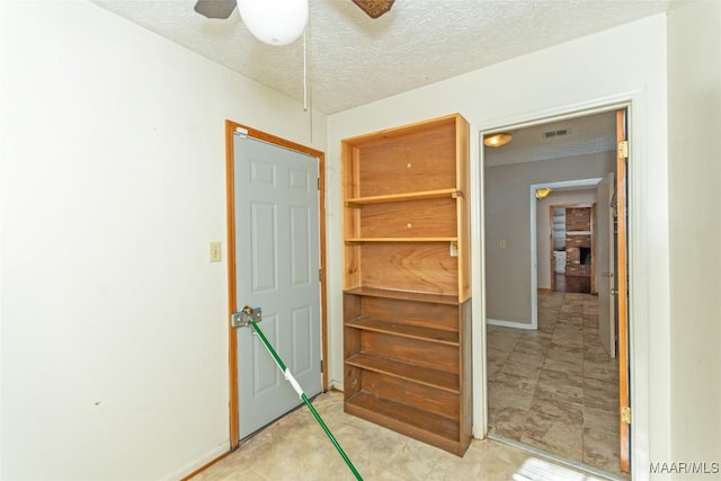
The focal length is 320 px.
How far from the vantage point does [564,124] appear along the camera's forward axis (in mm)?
3080

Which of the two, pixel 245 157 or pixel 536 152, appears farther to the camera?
pixel 536 152

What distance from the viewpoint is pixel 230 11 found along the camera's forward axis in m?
1.16

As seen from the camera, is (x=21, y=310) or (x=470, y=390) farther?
(x=470, y=390)

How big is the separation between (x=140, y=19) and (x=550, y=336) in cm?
508

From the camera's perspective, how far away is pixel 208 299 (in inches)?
74.1

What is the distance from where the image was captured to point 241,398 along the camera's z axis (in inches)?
80.8

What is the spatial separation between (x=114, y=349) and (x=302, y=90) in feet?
6.43

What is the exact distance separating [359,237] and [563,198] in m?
6.92

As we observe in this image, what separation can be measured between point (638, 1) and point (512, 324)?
407 cm

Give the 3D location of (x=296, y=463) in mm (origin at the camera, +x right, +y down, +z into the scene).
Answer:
(-376, 1317, 1865)

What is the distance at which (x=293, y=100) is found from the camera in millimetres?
2459

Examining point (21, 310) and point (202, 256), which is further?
point (202, 256)

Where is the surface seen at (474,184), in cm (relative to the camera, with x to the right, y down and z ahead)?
(76, -37, 209)

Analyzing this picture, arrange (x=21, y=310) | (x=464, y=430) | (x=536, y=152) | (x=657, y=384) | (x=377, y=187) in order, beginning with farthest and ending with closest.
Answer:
(x=536, y=152), (x=377, y=187), (x=464, y=430), (x=657, y=384), (x=21, y=310)

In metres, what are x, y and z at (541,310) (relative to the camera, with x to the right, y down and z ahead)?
(3.33, 1.28, 5.81)

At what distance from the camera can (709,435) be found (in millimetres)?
1167

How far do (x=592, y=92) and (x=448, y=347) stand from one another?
173 centimetres

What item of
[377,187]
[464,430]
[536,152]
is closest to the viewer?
[464,430]

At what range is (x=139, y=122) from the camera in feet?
5.23

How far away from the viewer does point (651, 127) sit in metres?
1.59

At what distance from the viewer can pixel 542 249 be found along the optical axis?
7.67 metres

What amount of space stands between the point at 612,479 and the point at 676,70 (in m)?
2.10
